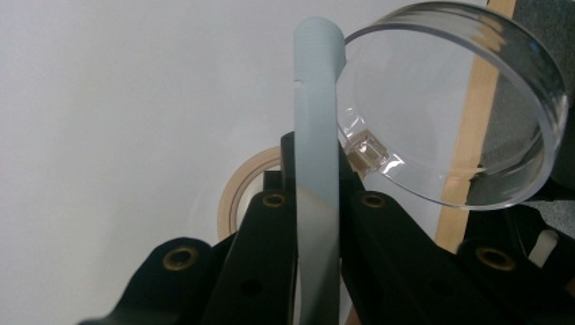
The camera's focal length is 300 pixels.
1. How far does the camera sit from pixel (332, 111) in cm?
about 7.4 cm
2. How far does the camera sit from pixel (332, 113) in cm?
about 7.4 cm
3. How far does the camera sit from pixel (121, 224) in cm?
about 23.5 cm
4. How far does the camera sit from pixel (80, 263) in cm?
about 23.1 cm
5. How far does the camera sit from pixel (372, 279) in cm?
about 6.2 cm
